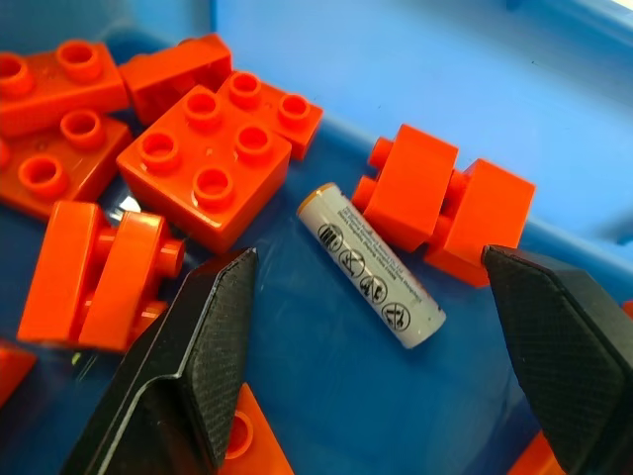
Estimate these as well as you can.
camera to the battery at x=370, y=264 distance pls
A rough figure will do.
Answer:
Measured from the camera, the battery at x=370, y=264 is 10 centimetres away.
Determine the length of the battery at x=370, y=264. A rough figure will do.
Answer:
Physically, the battery at x=370, y=264 is about 5 centimetres in length.
